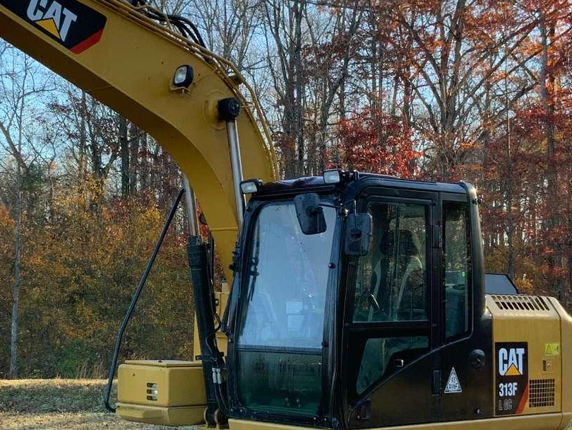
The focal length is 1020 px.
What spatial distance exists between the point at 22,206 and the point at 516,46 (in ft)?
45.1

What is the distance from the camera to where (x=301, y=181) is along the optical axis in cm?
662

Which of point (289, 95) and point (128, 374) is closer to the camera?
point (128, 374)

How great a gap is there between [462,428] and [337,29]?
22.7m

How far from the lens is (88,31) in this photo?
6458mm

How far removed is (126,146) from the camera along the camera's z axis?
30.7 m

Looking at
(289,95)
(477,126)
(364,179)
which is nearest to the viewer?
(364,179)

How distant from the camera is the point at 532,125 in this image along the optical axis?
25542mm

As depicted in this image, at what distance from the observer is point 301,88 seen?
30.1m

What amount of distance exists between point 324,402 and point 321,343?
1.17ft

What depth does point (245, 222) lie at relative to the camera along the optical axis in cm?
671

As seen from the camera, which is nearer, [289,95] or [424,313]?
[424,313]

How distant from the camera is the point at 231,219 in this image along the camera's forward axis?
7210mm

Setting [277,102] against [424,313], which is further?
[277,102]

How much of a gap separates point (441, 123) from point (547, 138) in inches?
128

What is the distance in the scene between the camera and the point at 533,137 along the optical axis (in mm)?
26049

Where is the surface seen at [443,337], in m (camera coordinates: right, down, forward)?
(1.02, 0.80, 6.76)

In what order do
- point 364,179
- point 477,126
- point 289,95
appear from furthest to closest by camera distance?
point 289,95 → point 477,126 → point 364,179

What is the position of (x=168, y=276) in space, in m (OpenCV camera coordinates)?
(-3.10, 1.61, 26.63)

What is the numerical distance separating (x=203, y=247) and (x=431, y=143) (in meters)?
18.3

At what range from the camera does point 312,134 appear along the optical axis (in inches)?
1184

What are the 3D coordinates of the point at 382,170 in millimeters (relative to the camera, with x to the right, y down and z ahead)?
(2132, -982, 23273)

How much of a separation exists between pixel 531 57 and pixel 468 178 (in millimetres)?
3467
